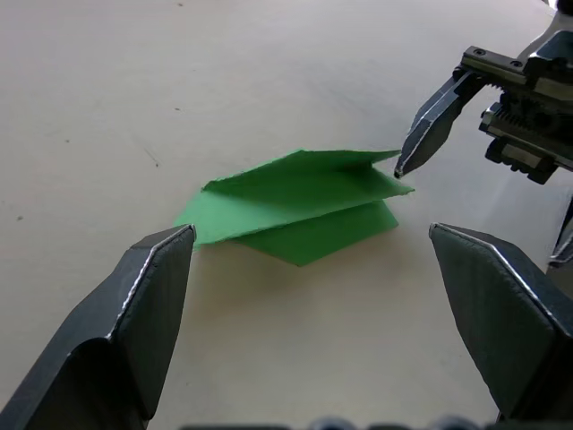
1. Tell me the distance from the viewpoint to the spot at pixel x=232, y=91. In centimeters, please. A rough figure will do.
Roughly 24 cm.
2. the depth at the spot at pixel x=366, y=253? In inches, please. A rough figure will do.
About 8 in.
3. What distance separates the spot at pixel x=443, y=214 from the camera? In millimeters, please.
The depth is 229 mm.
